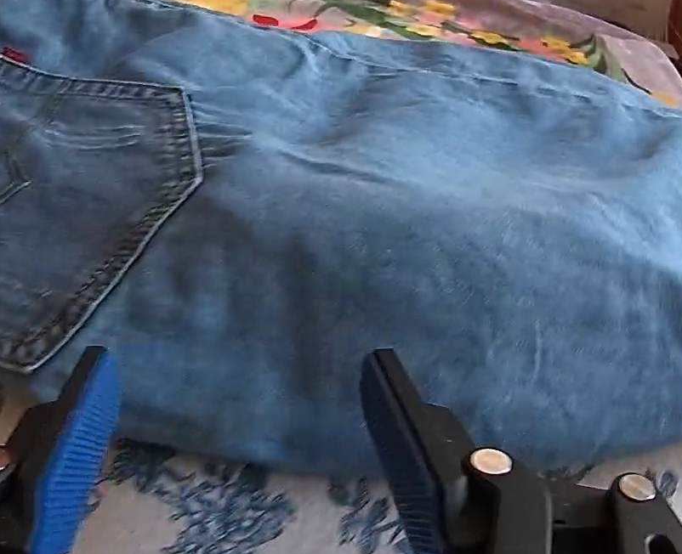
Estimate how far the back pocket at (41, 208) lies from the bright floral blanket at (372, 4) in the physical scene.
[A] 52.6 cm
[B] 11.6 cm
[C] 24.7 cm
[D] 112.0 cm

[D] 112.0 cm

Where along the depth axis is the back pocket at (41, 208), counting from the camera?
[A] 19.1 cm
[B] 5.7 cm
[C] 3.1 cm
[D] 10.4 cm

[A] 19.1 cm

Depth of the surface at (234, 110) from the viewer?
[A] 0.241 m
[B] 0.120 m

[A] 0.241 m

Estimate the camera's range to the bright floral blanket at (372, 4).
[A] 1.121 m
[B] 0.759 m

[A] 1.121 m

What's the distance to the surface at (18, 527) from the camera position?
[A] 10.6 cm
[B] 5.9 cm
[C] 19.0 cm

[B] 5.9 cm

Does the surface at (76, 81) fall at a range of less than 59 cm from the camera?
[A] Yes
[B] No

[A] Yes

